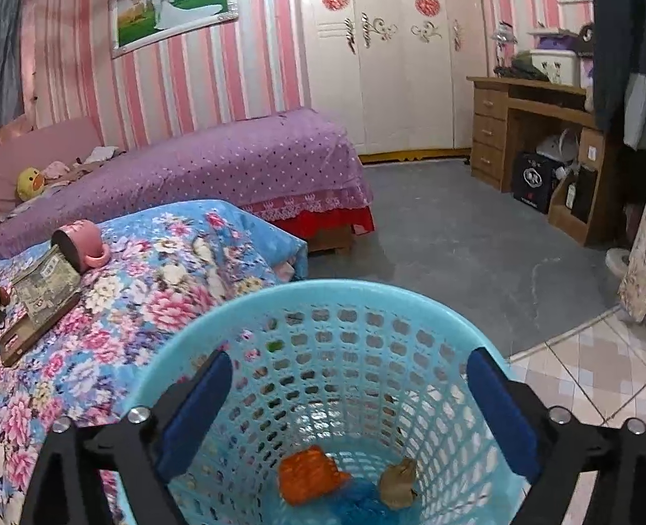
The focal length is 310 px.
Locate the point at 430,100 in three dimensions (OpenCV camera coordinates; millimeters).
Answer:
(863, -1336, 2199)

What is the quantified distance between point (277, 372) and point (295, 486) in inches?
5.60

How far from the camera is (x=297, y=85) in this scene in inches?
101.22

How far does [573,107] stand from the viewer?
1.012m

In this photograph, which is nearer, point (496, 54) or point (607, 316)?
point (607, 316)

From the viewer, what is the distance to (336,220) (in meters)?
1.111

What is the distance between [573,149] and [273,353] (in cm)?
176.2

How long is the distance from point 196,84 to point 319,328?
118.25 inches

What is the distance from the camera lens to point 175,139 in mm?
1876

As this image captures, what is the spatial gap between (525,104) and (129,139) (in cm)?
333.9

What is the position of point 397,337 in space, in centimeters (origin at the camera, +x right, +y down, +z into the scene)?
(6.1, 6.2, 24.8)

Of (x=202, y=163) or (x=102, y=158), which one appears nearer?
(x=202, y=163)

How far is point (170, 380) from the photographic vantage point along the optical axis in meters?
0.198

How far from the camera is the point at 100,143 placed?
2451 millimetres

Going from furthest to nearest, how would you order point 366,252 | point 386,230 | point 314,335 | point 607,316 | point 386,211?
point 386,211, point 386,230, point 366,252, point 607,316, point 314,335

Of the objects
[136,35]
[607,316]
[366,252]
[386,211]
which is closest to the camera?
[607,316]

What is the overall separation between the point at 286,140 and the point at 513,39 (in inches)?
67.79

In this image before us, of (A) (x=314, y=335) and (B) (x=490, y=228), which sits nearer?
(A) (x=314, y=335)

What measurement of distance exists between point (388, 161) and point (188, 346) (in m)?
2.490

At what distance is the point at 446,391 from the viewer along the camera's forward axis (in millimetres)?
216

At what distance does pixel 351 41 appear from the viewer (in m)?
1.907

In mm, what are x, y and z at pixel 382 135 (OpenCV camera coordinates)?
(468, -1023, 2326)

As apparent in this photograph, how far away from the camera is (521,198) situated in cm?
155.1
